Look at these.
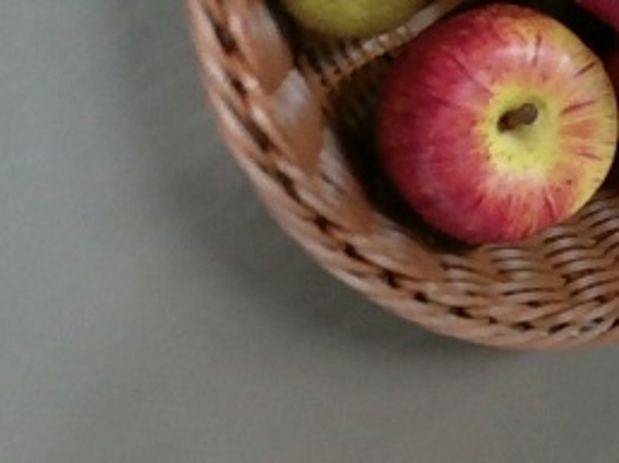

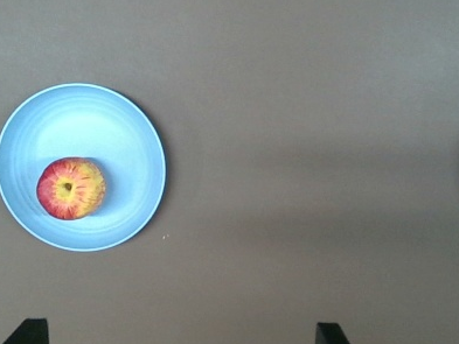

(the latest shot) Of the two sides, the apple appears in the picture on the left.
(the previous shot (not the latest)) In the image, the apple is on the right.
